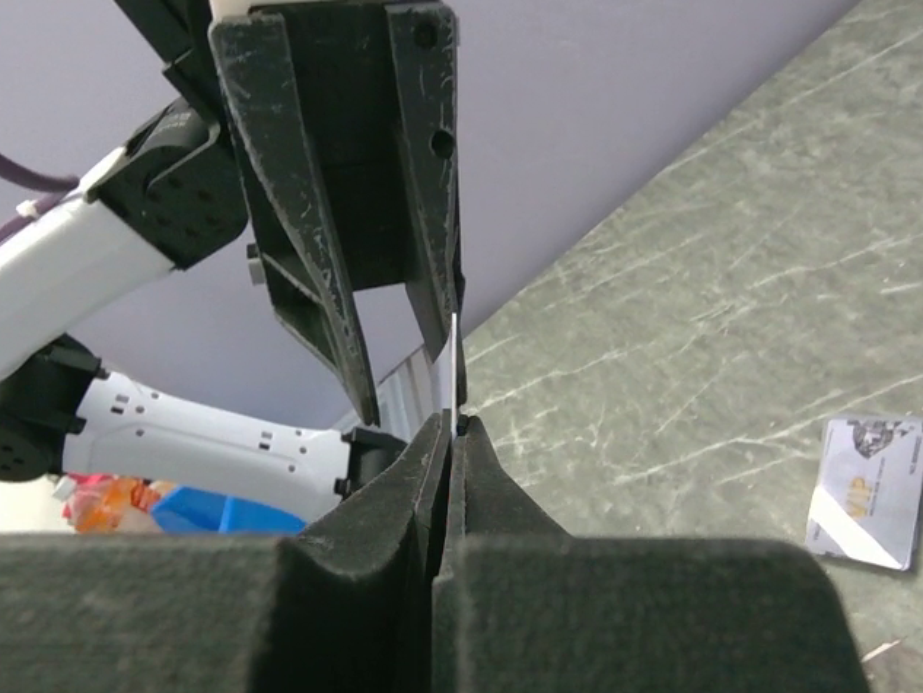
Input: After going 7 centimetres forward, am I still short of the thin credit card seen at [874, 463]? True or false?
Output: True
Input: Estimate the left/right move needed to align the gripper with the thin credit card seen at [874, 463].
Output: Right by 25.0 centimetres
